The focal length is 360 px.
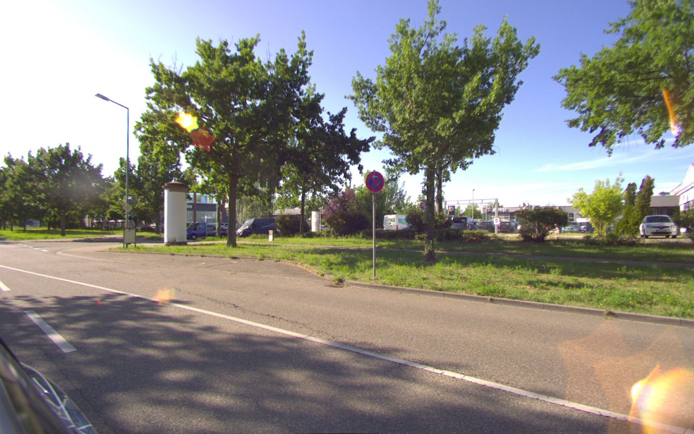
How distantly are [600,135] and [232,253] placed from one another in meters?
19.4

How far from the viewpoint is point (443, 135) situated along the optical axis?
10.3 m

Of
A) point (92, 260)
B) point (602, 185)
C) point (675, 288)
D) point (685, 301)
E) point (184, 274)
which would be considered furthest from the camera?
point (602, 185)

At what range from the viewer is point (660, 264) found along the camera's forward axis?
12117 millimetres

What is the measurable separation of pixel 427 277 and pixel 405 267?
1466 millimetres

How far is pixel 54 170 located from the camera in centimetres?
3970

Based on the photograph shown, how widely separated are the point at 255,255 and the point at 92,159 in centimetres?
3920

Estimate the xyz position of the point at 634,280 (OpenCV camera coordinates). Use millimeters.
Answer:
(7042, 1507, 8672)

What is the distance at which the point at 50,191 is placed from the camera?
3908 cm

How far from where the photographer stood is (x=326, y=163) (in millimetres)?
22536

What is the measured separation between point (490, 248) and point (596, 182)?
45.3 feet

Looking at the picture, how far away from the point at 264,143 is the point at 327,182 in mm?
6391

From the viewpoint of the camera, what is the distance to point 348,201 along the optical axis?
4622 centimetres

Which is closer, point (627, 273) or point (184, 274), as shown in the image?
point (627, 273)

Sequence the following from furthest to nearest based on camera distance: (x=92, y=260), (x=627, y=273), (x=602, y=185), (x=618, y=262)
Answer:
(x=602, y=185), (x=92, y=260), (x=618, y=262), (x=627, y=273)

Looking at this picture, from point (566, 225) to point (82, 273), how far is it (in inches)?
829

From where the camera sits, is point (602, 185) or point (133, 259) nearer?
point (133, 259)

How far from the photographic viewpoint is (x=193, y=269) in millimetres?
13066

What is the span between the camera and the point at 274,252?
17628 mm

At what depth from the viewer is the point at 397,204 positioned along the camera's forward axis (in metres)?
59.7

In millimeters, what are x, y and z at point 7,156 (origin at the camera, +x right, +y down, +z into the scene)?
(-58904, -10239, 63601)

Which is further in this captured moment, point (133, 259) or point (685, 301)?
point (133, 259)

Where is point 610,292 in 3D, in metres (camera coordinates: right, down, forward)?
(5.62, 1.55, 7.55)
